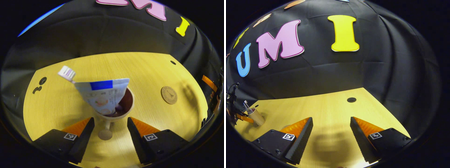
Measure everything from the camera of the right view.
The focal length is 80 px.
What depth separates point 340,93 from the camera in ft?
1.638

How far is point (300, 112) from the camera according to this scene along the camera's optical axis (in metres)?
0.337

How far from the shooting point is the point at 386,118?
0.238m

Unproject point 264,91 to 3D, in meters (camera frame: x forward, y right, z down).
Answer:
(0.403, -0.616, 0.066)

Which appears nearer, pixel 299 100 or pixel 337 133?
pixel 337 133

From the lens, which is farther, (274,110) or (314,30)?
(274,110)

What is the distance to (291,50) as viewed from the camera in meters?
0.321

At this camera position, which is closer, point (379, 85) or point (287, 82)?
point (287, 82)

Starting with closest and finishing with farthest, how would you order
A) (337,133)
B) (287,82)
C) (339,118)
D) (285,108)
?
(337,133) → (339,118) → (285,108) → (287,82)

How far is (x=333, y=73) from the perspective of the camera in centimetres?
45.3

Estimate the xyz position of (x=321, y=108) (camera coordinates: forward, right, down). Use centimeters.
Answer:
(36.8, -8.5, 14.4)

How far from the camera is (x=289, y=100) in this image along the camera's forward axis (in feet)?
1.532

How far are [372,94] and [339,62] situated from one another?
1.213ft

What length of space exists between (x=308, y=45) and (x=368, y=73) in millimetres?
422

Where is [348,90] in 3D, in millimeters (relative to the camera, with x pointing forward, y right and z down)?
(540, 73, 50)

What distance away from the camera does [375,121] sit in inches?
9.30

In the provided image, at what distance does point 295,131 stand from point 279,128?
0.931 feet

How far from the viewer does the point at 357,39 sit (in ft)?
1.196

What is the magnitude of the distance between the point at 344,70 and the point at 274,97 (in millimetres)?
609

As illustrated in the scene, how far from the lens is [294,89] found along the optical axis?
45.8 centimetres

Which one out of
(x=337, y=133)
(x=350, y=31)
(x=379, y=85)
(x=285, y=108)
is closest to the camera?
(x=337, y=133)

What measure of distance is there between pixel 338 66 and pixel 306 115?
0.354m

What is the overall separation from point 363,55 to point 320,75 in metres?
0.306
